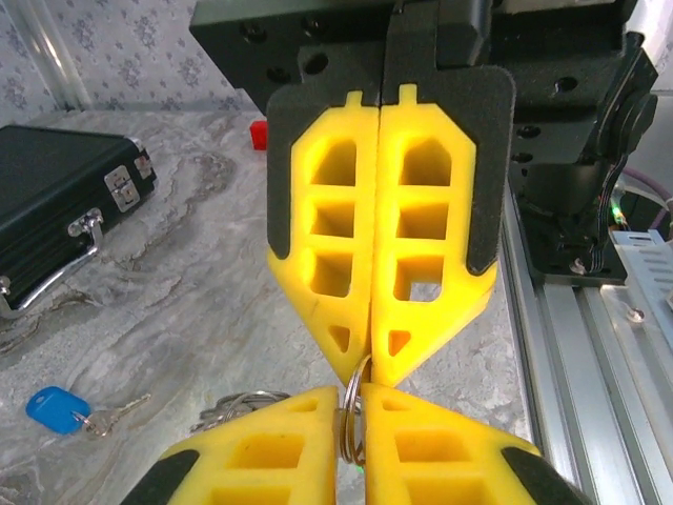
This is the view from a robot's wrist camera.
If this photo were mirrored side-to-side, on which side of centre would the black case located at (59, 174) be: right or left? Right
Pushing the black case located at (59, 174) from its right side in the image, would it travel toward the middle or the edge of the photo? The edge
